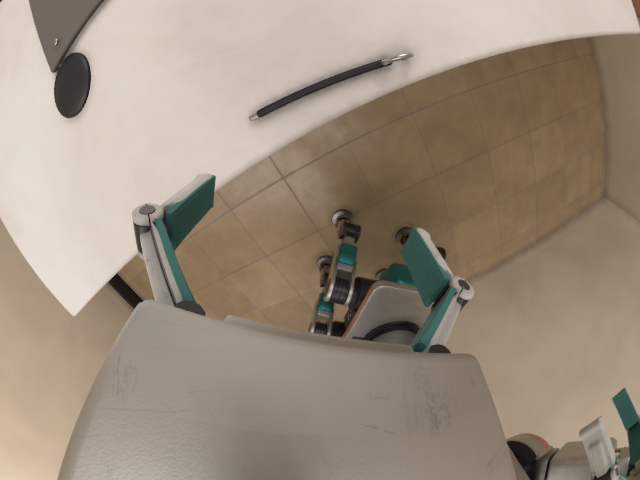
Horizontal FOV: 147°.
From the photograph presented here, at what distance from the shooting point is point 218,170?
0.826ft

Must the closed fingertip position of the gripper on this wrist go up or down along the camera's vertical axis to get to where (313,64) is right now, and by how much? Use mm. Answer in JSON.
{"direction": "up", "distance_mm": 149}

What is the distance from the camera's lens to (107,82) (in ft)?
0.589

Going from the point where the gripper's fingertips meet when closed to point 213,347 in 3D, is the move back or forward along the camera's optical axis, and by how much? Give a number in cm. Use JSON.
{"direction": "back", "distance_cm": 12.8}

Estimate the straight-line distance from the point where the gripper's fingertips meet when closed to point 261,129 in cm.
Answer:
12.4

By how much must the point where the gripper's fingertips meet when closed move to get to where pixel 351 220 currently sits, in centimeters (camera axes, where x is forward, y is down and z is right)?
(93.3, -7.0, 14.5)

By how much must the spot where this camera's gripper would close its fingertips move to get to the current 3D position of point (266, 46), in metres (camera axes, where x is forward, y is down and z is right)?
(0.012, -0.167, -0.047)

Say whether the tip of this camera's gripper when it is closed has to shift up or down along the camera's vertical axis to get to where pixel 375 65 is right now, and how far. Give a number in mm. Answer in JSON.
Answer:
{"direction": "up", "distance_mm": 145}

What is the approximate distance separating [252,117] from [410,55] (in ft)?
0.527

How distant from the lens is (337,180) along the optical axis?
1028mm

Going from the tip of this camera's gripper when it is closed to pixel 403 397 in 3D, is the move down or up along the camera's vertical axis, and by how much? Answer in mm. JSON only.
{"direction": "down", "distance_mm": 52}

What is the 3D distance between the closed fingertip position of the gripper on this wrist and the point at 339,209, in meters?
0.940

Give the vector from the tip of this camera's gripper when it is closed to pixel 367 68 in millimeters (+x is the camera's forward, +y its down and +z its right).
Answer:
(18, -142, 48)

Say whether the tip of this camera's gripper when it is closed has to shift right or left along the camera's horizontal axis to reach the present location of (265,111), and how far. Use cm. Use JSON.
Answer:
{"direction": "left", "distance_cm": 4.8}

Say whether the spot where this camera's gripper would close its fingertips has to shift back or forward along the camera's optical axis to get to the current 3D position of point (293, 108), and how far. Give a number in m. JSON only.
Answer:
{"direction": "forward", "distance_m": 0.047}

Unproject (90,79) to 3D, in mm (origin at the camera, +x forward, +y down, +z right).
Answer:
(171, -205, -294)

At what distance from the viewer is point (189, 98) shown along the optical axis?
207mm

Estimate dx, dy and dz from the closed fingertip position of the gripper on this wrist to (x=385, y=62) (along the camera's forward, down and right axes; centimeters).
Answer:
(0.7, -14.2, 6.3)

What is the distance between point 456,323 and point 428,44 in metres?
1.359

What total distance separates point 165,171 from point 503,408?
1.352 meters
